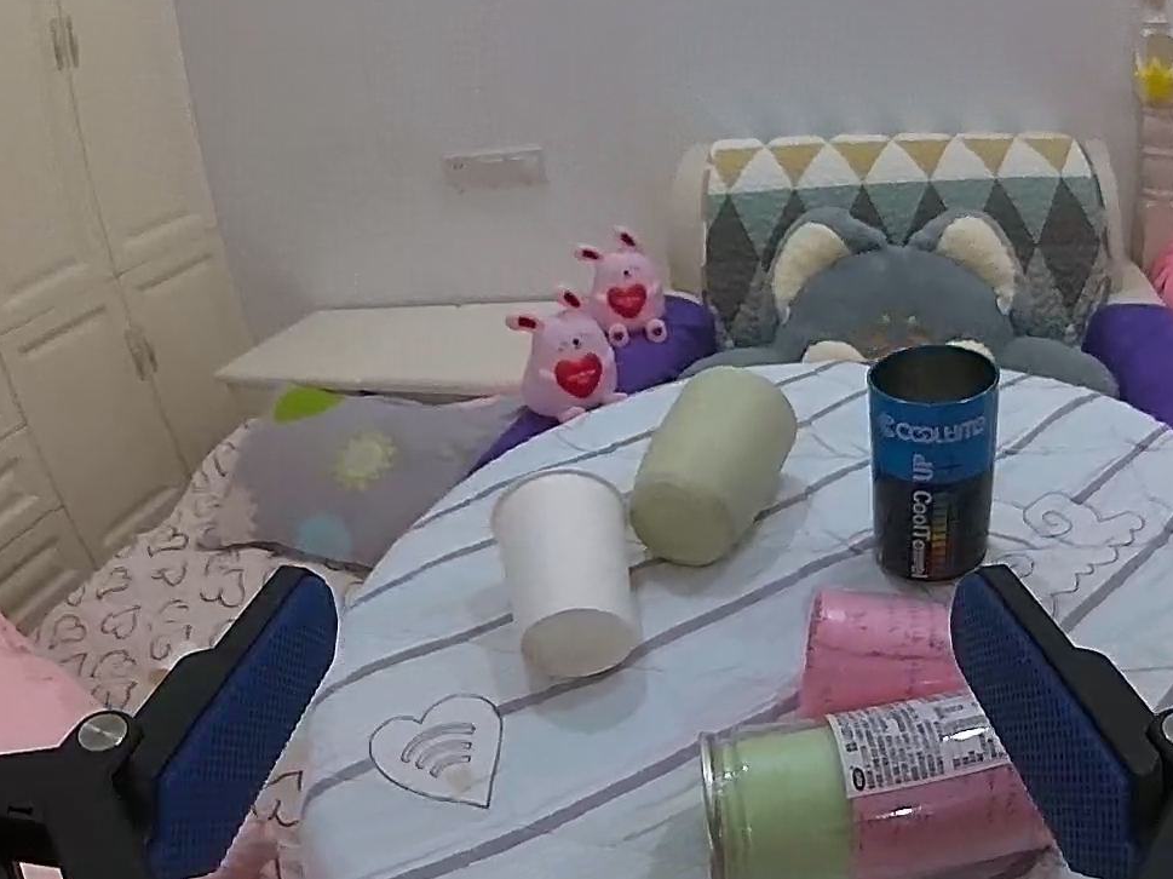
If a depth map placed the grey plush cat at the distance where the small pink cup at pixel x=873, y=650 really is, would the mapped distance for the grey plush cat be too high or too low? Too low.
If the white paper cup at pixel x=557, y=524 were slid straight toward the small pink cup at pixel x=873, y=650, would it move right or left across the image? Right.
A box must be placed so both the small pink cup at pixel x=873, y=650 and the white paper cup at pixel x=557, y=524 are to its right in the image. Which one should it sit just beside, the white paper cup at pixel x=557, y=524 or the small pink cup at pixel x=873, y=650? The white paper cup.
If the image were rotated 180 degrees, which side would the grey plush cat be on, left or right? Left.
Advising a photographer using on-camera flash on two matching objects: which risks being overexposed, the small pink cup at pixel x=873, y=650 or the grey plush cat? The small pink cup.
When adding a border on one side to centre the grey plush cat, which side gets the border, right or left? Right.
